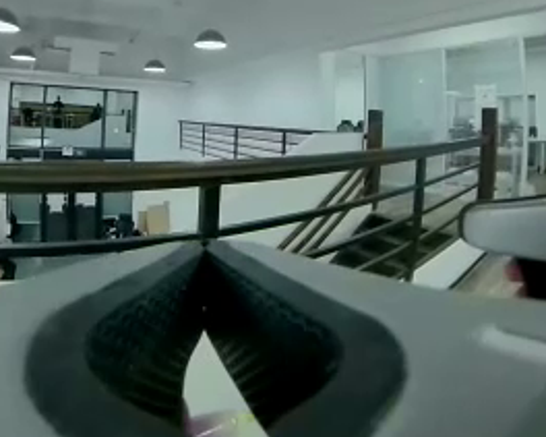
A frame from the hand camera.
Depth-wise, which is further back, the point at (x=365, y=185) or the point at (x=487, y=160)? Between the point at (x=365, y=185) and the point at (x=487, y=160), the greater distance from the camera belongs to the point at (x=365, y=185).
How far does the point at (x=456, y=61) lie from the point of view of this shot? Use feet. Looking through the camera, the point at (x=456, y=61) is about 16 ft away.
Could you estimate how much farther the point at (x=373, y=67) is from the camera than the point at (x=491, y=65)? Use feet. Relative to the point at (x=491, y=65), the point at (x=373, y=67) is further back by 4 ft.
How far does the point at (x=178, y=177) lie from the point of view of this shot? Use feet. From the lens, the point at (x=178, y=177) is about 3 ft away.
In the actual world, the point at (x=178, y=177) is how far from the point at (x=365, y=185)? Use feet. The straight-line distance between the point at (x=178, y=177) and the point at (x=365, y=185) is 12 ft.
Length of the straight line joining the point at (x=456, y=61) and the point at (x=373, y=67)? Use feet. The real-world distance between the point at (x=456, y=61) and the point at (x=373, y=67) is approximately 5 ft.
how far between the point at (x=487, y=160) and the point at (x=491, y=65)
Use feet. Measured in 3D, the distance from the point at (x=487, y=160) to the point at (x=491, y=65) is 9 ft.
